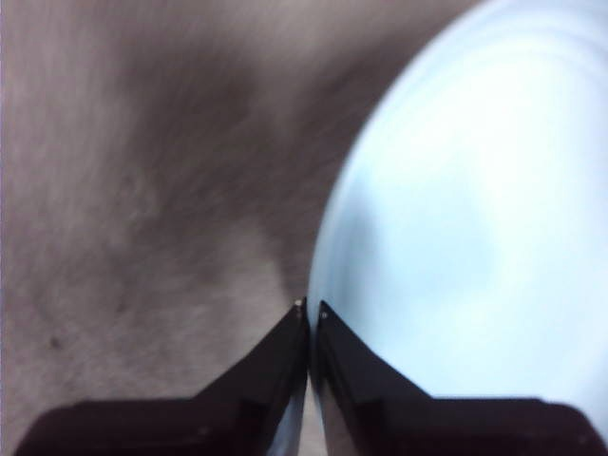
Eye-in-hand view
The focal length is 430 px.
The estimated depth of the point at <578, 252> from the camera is 17.0 centimeters.
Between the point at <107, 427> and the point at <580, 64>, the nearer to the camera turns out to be the point at <107, 427>.
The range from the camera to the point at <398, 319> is 15.1 centimeters.
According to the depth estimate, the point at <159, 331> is 18.5 centimeters from the camera.
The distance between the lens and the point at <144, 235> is 18.8 centimeters.
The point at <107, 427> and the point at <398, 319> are 11.2 centimeters apart.
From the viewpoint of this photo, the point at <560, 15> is 14.4 centimeters away.
